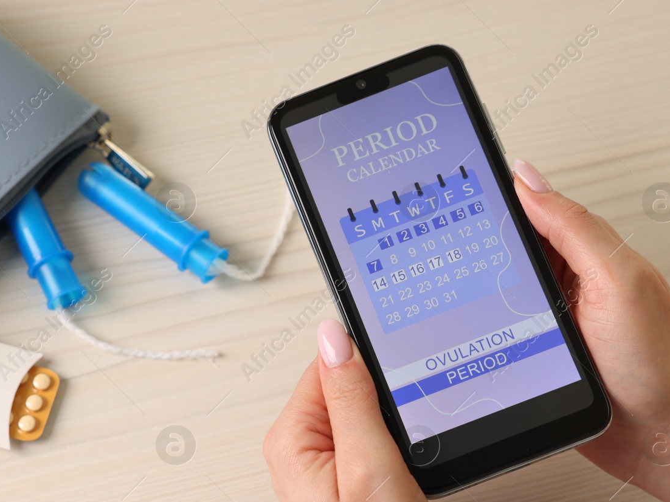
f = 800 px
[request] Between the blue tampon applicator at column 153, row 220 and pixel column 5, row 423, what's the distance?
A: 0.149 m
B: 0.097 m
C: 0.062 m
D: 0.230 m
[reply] B
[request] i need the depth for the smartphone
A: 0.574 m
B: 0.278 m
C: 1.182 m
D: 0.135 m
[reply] B
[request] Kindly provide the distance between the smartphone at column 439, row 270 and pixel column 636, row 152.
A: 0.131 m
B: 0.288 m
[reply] A
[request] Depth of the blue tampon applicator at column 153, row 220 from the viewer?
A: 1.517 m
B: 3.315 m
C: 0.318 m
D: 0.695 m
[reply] C
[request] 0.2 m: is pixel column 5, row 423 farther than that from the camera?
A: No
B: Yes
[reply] B
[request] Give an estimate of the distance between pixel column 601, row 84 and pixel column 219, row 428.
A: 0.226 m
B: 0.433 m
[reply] A
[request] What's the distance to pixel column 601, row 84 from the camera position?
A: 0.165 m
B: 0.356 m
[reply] B
